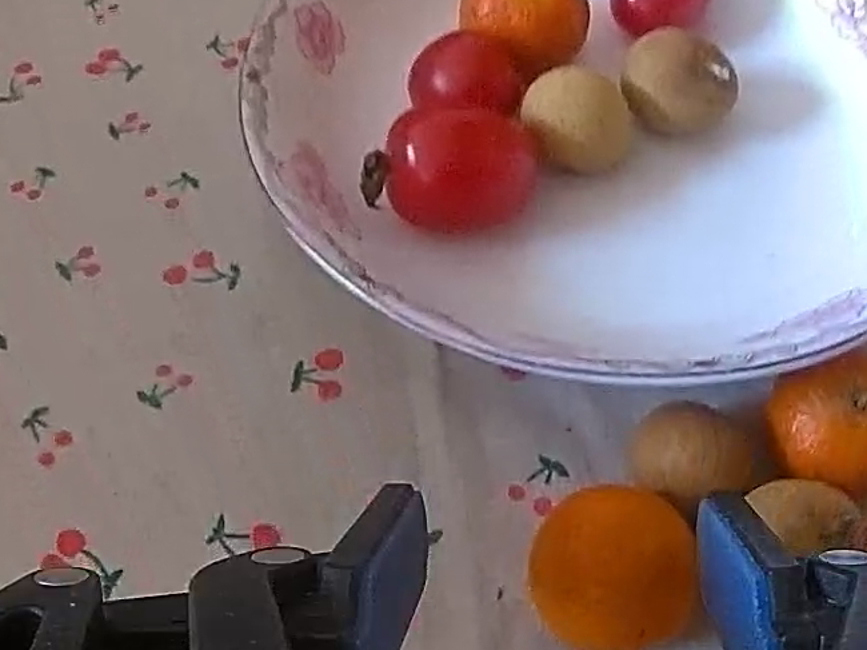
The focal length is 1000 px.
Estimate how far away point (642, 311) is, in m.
0.225
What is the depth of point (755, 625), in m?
0.105
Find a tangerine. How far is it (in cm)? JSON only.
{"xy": [522, 3], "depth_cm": 24.8}
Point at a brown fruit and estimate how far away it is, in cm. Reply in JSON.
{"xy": [678, 80], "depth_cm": 24.1}
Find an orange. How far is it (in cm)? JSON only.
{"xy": [611, 562], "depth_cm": 16.9}
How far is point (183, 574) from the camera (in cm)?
18.7
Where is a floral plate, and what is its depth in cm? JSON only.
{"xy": [744, 250], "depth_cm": 23.8}
